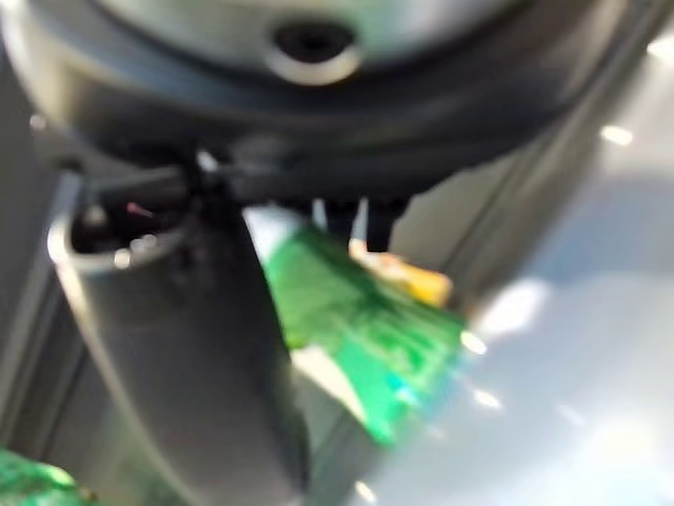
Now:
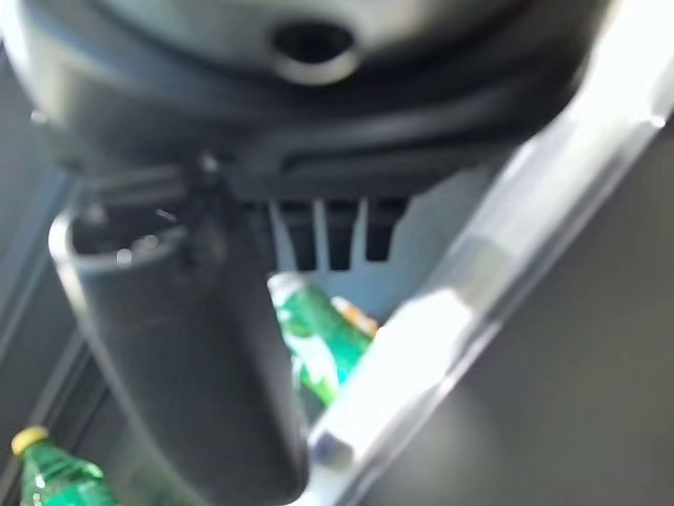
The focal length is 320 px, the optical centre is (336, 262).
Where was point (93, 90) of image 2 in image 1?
on the gripper
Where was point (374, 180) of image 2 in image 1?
on the gripper
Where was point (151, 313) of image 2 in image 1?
on the gripper
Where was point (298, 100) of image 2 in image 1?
on the gripper
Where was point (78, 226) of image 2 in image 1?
on the gripper
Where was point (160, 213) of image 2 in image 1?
moved
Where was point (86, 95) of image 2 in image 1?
on the gripper
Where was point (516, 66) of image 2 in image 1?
on the gripper
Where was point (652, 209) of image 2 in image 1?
out of view
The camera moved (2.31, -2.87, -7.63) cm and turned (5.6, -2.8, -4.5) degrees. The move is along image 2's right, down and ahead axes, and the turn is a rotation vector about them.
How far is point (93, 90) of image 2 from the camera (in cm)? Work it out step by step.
In image 1: it moves with the camera, so can't triangulate
Depth by eye ≈ 4.3 cm
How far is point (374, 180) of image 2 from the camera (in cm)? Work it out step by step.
In image 1: it moves with the camera, so can't triangulate
Depth by eye ≈ 6.2 cm
